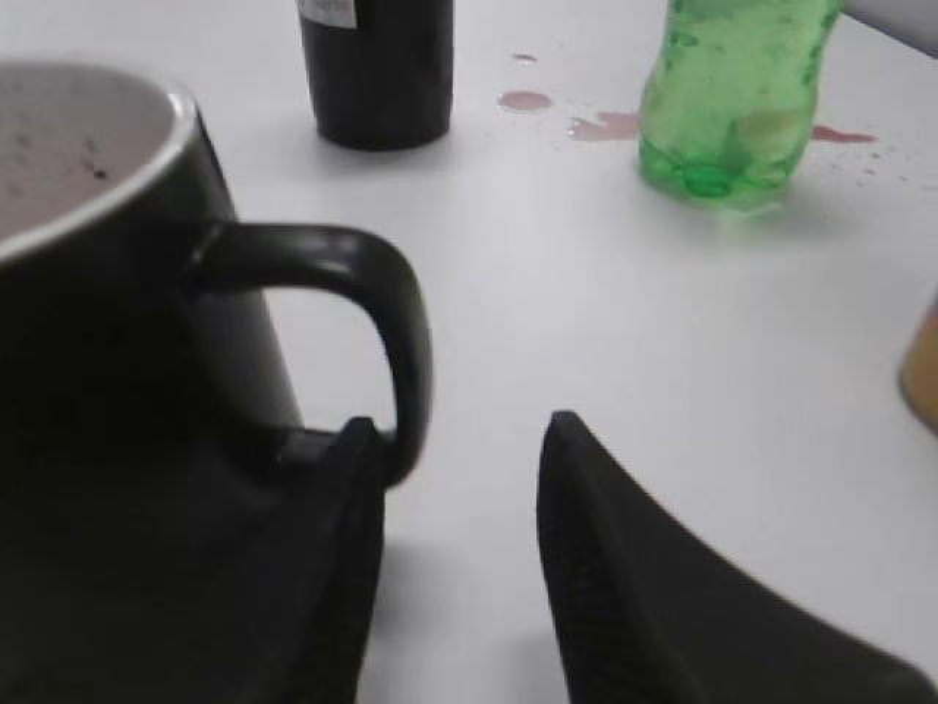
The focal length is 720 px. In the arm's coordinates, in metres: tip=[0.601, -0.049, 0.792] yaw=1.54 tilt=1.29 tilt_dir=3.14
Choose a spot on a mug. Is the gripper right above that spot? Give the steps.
Mug: pixel (119, 338)
Going straight down, the gripper lands at: (475, 583)
Gap right in the picture ≈ -0.042 m
Gap up in the picture ≈ -0.005 m, after correcting for the viewing angle (in raw pixels, the point is above the landing spot)
Picture right, in the arm's axes = (cos(yaw), sin(yaw)) = (cos(1.54), sin(1.54)) = (0.031, 1.000)
Picture up, in the arm's axes = (-sin(yaw), cos(yaw)) = (-1.000, 0.031)
Move = gap right * picture right + gap up * picture up = -0.042 * (0.031, 1.000) + (-0.005) * (-1.000, 0.031) = (0.004, -0.042) m
Goal = tip + move = (0.601, -0.049) + (0.004, -0.042) = (0.605, -0.091) m
Distance to move = sqrt(0.004^2 + (-0.042)^2) = 0.042 m
Lined up (within 0.02 m)? 0.042 >= 0.02, so no
